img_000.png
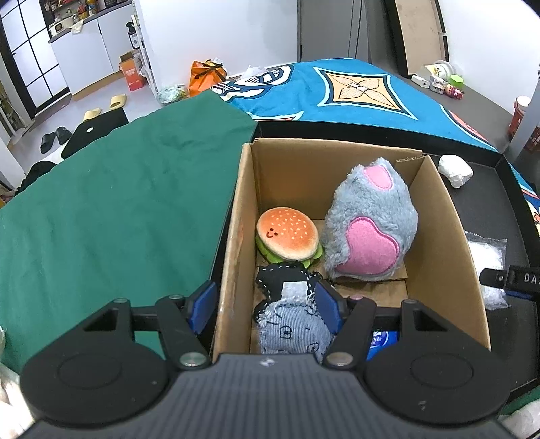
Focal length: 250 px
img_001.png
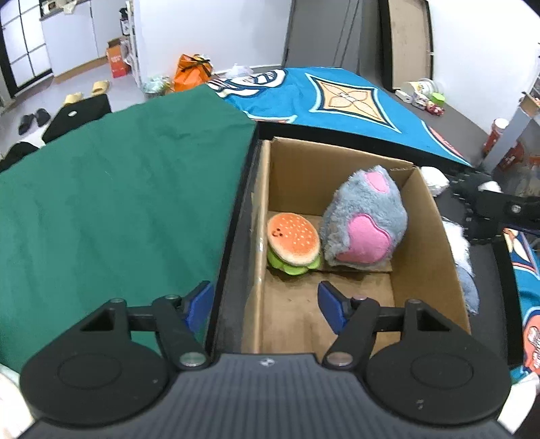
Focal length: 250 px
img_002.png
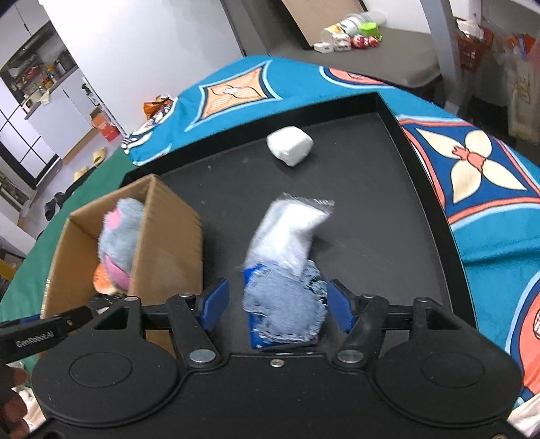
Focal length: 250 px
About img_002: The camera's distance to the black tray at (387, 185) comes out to twenty-three centimetres.
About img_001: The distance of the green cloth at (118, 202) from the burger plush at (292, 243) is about twenty-two centimetres.
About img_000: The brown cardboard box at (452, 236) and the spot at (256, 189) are sixteen centimetres apart.
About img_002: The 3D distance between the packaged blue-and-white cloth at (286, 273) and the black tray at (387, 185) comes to fourteen centimetres.
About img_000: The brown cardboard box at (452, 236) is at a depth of fourteen centimetres.
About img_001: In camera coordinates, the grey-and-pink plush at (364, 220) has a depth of nineteen centimetres.
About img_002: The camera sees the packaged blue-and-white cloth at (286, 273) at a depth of eighteen centimetres.
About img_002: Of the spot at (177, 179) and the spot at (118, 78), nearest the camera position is the spot at (177, 179).
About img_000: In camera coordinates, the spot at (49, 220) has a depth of twenty-nine centimetres.
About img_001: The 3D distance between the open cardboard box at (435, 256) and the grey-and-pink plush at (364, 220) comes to seven centimetres.
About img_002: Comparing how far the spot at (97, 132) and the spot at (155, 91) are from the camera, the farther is the spot at (97, 132).
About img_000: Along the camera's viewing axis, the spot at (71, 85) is one hundred fifty-three centimetres out.
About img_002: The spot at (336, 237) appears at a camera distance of twenty-two centimetres.
